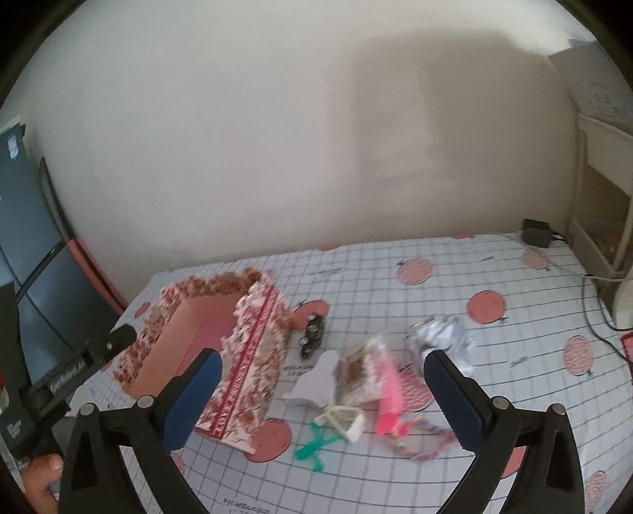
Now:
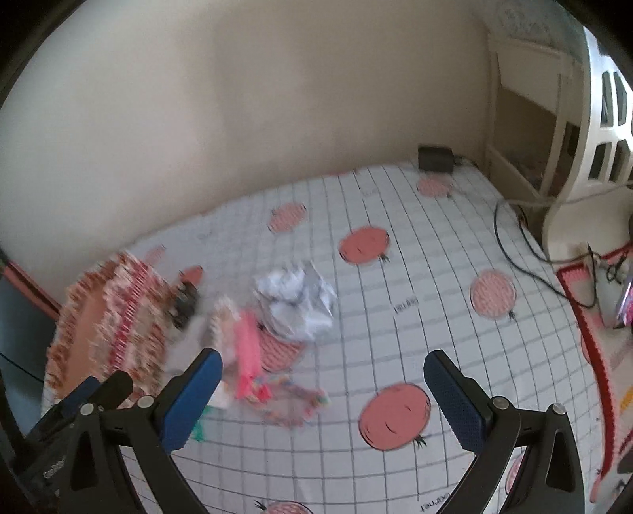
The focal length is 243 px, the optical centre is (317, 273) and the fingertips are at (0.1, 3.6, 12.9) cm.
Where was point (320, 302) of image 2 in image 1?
[465, 352]
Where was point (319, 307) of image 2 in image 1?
[463, 356]
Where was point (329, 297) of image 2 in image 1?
[472, 349]
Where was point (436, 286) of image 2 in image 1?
[540, 346]
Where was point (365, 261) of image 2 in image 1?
[489, 321]
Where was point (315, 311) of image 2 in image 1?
[462, 359]
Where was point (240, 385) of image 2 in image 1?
[385, 421]
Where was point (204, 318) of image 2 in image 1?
[338, 353]
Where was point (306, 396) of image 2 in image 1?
[444, 434]
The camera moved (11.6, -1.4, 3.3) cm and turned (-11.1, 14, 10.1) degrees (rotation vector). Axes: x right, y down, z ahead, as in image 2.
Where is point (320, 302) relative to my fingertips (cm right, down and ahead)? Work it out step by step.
In image 1: (465, 352)
Lens distortion: too large to triangulate
Depth by eye ≈ 24.4 cm
Right of the camera = (x - centre x) · depth / focal length = (320 - 317) · 24.4 / 243 = 0.3 cm
Down from the camera = (y - centre y) · depth / focal length = (302 - 273) · 24.4 / 243 = 2.9 cm
From the fingertips = (right, down, depth) - fingertips = (0.3, 2.9, 24.4) - (0.1, 3.6, 12.9) = (0.2, -0.7, 11.5) cm
Between the fingers? no
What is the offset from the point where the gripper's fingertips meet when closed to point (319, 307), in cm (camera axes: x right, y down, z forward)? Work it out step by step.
In image 1: (463, 356)
Lens distortion: too large to triangulate
Depth by eye ≈ 24.3 cm
Right of the camera = (x - centre x) · depth / focal length = (319 - 317) · 24.3 / 243 = 0.2 cm
Down from the camera = (y - centre y) · depth / focal length = (307 - 273) · 24.3 / 243 = 3.4 cm
From the fingertips = (right, down, depth) - fingertips = (0.2, 3.4, 24.3) - (0.1, 3.6, 12.9) = (0.1, -0.2, 11.4) cm
Between the fingers? no
